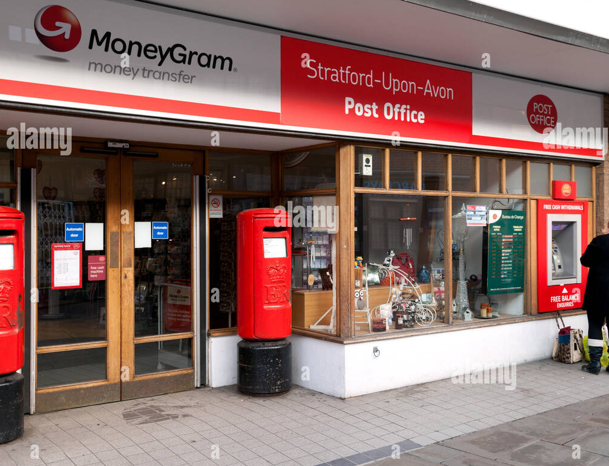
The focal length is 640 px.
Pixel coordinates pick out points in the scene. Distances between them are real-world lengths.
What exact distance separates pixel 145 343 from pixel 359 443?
8.68 feet

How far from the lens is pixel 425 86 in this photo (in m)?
7.41

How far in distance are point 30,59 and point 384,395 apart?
4683 millimetres

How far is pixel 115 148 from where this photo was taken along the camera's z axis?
655 centimetres

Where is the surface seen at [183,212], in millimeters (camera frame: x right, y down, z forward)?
(-1348, -223, 7072)

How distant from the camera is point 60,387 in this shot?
6111 mm

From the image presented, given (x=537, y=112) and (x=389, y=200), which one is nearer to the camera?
(x=389, y=200)

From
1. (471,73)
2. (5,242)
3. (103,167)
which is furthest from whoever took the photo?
(471,73)

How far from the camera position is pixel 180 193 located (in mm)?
7045

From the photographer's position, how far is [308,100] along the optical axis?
6.49 m

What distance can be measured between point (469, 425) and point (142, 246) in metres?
3.73

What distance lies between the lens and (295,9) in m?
5.80

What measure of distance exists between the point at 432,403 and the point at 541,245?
3353 mm

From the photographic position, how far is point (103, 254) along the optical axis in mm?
6452

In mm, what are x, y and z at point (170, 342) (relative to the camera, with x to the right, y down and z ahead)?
(-1462, 1193, 6919)

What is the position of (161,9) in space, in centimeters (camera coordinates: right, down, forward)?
(-125, -195, 559)

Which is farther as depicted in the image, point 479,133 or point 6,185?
point 479,133

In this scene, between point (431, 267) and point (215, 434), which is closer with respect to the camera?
point (215, 434)

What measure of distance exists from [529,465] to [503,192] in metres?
4.49

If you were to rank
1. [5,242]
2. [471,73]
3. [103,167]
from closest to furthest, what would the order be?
[5,242] < [103,167] < [471,73]

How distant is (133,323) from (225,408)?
132cm

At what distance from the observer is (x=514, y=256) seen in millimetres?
8511

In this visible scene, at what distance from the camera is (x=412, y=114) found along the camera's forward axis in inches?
287
